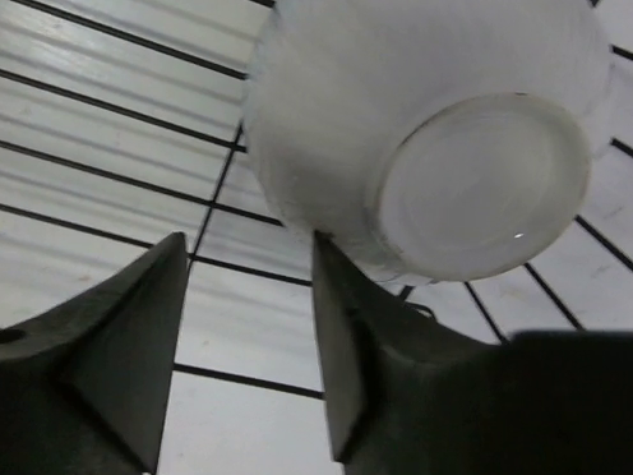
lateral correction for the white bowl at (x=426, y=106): right
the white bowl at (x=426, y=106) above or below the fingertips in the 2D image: above
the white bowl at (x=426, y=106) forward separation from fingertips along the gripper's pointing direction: 0.8 centimetres
